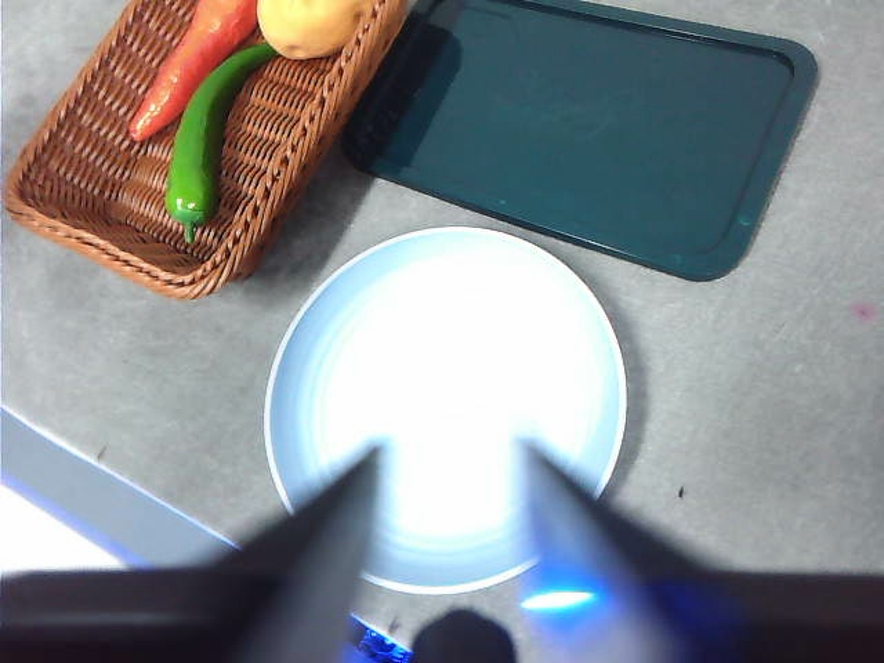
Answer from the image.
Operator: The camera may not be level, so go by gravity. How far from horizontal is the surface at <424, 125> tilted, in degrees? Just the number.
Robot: 2
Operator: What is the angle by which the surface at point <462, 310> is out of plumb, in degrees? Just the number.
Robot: 89
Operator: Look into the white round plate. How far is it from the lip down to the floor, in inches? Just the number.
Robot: 1
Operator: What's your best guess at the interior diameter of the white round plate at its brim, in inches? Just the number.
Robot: 7
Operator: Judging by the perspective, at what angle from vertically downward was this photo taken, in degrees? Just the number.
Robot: 23
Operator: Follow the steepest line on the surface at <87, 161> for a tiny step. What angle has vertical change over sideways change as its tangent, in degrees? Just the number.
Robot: 61
